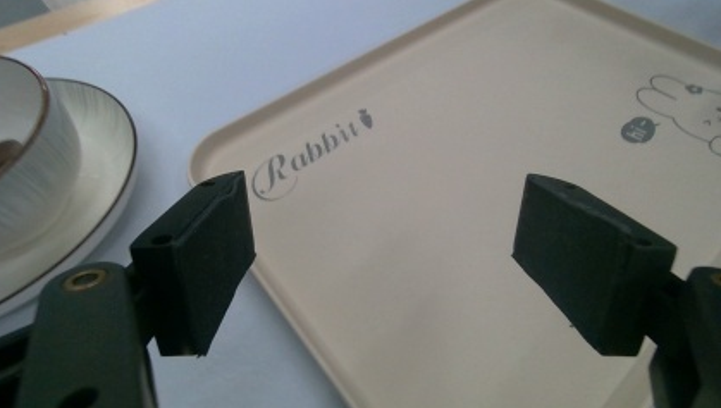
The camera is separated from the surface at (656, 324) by 2.8 inches.
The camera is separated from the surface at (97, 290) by 2.6 inches.
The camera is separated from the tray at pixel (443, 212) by 8.9 inches.
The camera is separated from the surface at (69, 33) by 13.6 inches.
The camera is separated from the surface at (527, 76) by 11.7 inches.
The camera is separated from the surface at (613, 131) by 10.3 inches.
